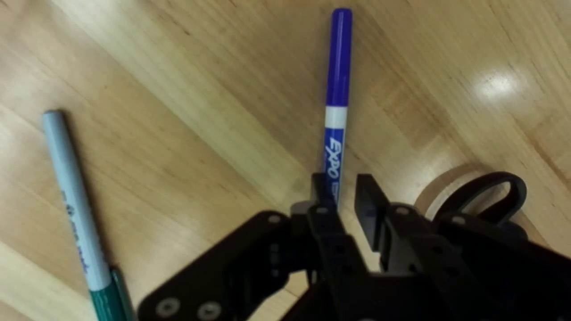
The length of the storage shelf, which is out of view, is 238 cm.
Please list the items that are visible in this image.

The image shows two markers, a black gripper, a dark ring-shaped object and a wooden surface.

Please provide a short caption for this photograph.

A robotic gripper is positioned over a wooden surface with two markers on it.

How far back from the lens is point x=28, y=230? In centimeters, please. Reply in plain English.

Seen from the camera, point x=28, y=230 lies at a depth of 16.4 centimeters.

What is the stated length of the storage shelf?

238 cm

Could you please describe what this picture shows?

The picture shows a black gripper reaching towards a blue Expo marker on a wooden surface, with a second marker with a green end lying to the left and a dark ring-shaped object to the right.

